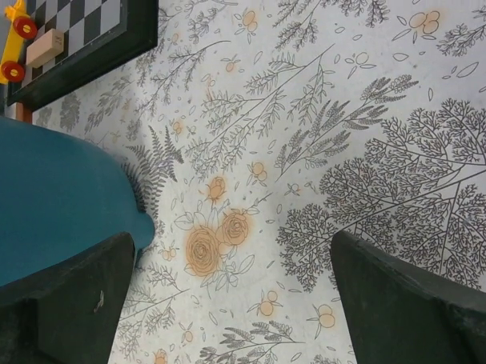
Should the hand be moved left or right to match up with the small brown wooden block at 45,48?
Left

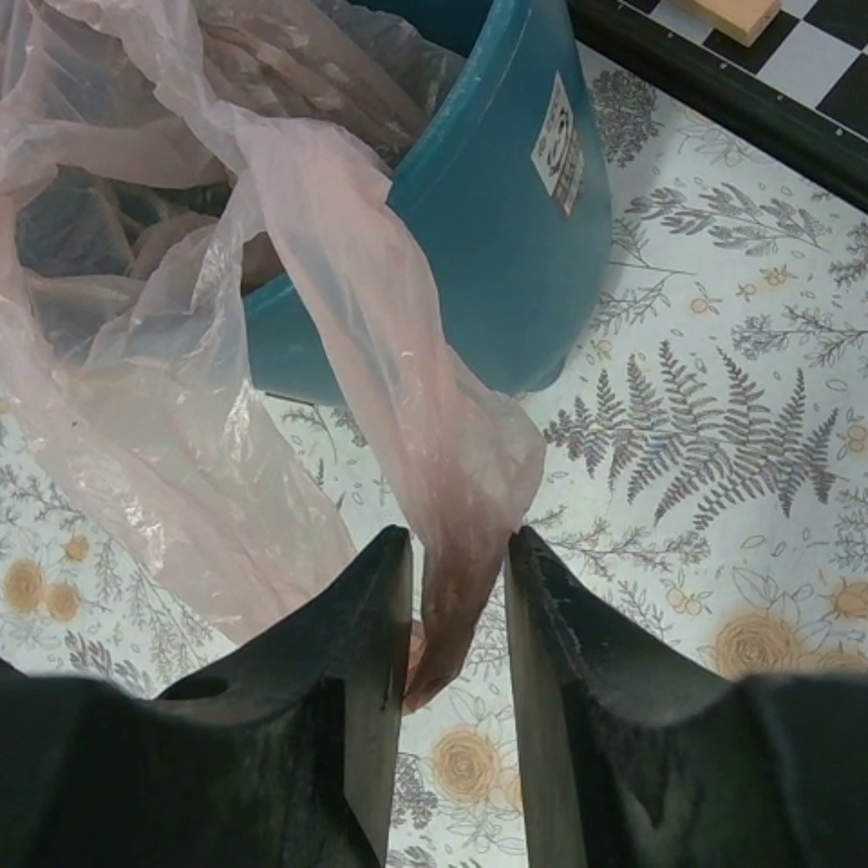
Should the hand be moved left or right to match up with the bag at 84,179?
Left

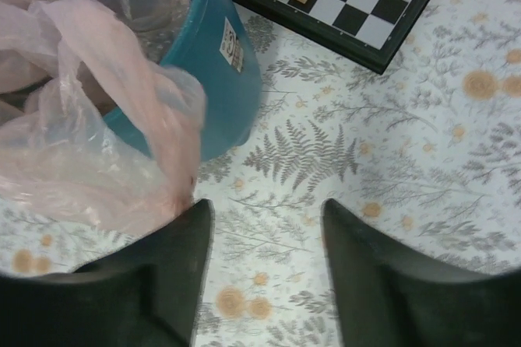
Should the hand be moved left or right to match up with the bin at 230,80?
Left

